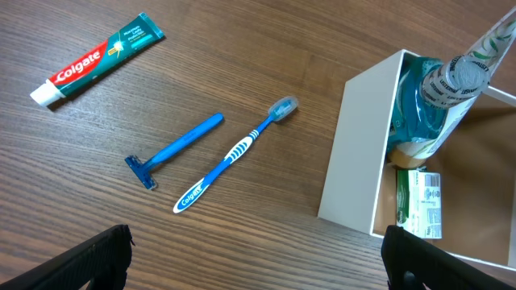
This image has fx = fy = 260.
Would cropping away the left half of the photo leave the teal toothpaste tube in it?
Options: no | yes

no

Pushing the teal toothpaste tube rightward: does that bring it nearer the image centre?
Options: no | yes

yes

